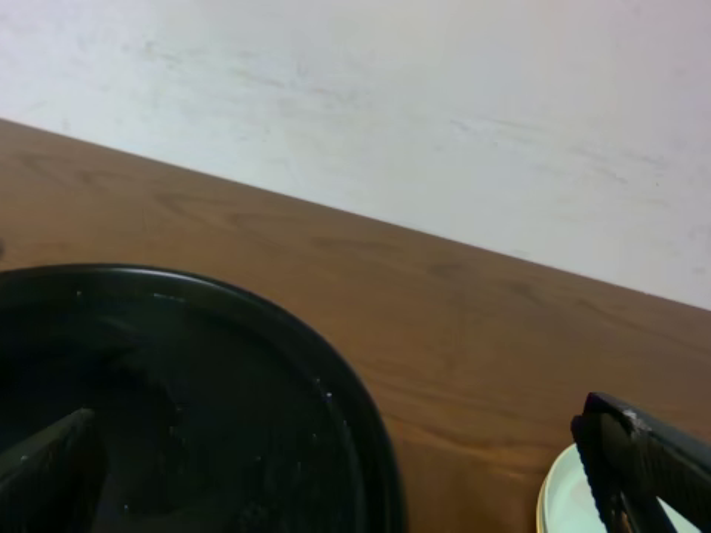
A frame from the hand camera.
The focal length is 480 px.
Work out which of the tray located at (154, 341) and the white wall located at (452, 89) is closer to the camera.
The tray.
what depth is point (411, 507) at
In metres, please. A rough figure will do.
0.28 m.
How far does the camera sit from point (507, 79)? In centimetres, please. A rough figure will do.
52 cm.
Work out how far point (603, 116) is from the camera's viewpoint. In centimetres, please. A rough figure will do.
52 cm.
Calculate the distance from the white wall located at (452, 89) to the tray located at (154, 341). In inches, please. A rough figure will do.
16 in.
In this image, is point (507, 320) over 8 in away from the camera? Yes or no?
Yes.
